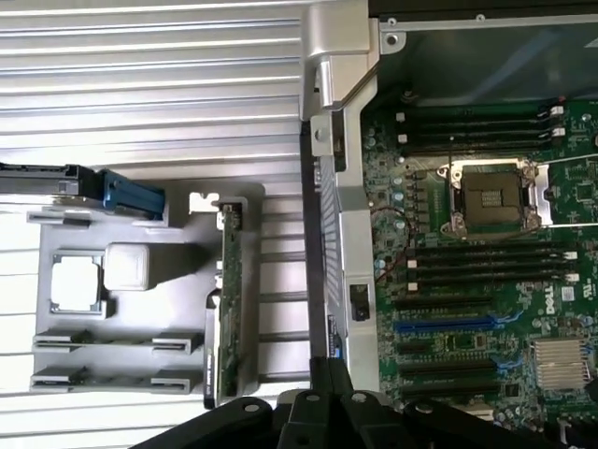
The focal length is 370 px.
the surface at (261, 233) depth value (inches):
14.6
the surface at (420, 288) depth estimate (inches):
13.7
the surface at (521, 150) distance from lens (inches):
14.0
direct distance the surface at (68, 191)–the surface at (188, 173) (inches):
6.5
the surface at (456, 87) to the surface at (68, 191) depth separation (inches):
4.3
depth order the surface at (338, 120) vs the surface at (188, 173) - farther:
surface at (188, 173)
